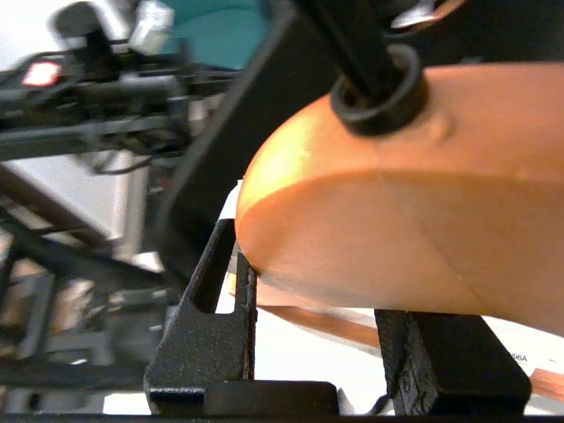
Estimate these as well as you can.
please estimate depth for the surface at [17, 96]
Give it in cm. Answer in a sentence. That's 41 cm.
closer one? the surface at [90, 113] / the surface at [49, 170]
Answer in a sentence. It looks like the surface at [90, 113] is nearer.
The surface at [90, 113] and the surface at [117, 101]: distance in cm? Tell me briefly. Roughly 4 cm.
is the surface at [47, 212] more distant from the lens than the surface at [36, 135]
Answer yes or no. Yes
distance camera the surface at [117, 101]
Give it in cm. Tell me briefly. Approximately 43 cm.
The surface at [97, 194] — depth in cm? Tell me briefly. 160 cm or so.
